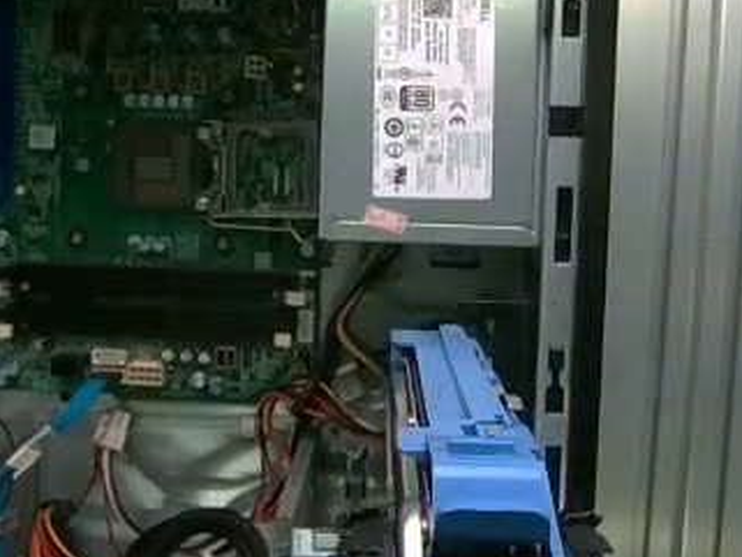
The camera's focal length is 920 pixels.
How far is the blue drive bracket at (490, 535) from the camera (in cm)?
13.4
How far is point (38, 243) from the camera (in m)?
0.46
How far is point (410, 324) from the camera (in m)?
0.48
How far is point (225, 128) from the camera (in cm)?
45.9
